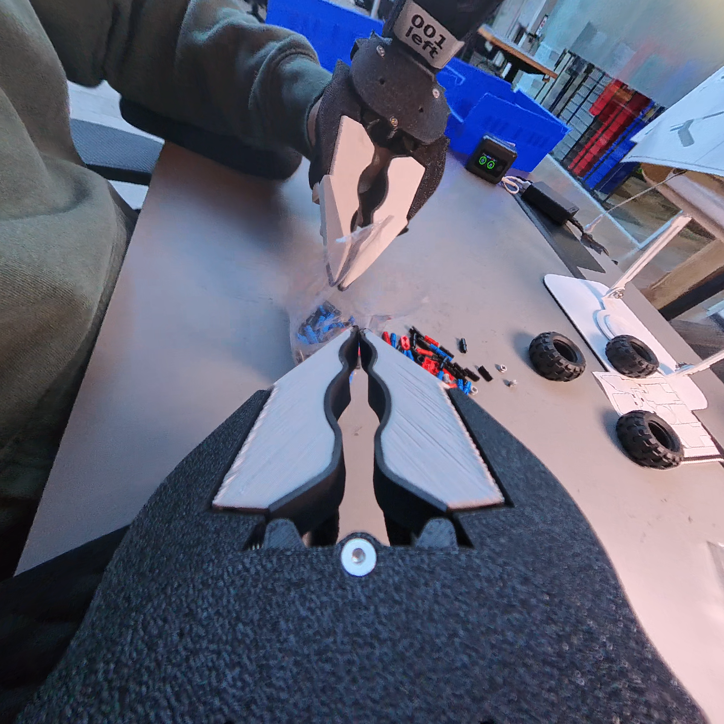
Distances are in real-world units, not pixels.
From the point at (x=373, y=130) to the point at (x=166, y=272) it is 7.1 inches.
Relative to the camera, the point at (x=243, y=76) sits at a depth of 10.3 inches.
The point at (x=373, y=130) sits 8.1 inches from the camera.
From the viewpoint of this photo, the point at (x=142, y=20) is 10.0 inches away.
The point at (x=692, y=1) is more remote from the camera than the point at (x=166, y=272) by 110.5 inches.
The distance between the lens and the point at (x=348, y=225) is 7.3 inches.
